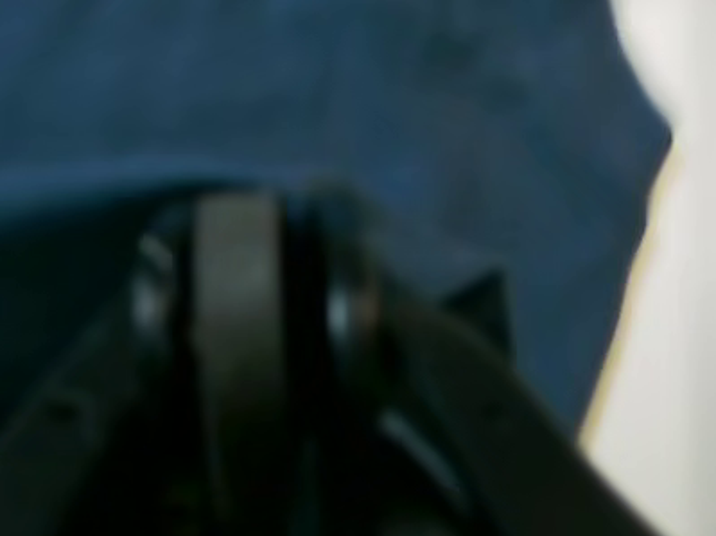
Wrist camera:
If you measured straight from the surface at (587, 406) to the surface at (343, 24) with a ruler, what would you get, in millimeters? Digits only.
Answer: 103
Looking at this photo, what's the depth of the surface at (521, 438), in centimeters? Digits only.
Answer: 8.0
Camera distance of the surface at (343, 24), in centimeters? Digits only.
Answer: 22.7
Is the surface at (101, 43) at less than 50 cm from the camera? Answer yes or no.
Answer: Yes.
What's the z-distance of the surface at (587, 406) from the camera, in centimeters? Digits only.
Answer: 22.9
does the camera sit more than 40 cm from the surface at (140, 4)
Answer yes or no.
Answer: No.
